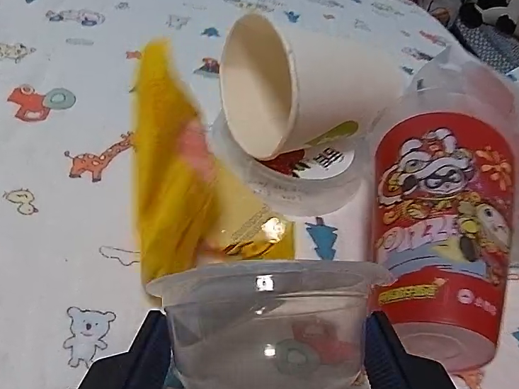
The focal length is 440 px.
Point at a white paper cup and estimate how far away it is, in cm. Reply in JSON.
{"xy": [333, 94], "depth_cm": 20.2}
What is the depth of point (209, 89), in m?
0.290
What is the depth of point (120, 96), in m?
0.263
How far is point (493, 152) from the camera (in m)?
0.181
